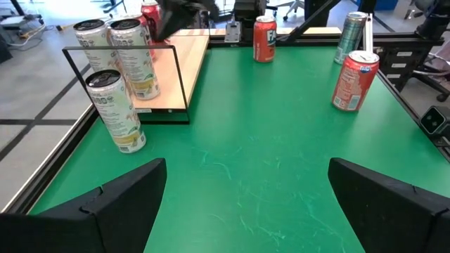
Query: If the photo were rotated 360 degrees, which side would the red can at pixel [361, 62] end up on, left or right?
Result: right
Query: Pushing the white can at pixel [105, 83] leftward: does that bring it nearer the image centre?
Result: no
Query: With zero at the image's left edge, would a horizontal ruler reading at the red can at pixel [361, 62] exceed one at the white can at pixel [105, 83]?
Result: yes
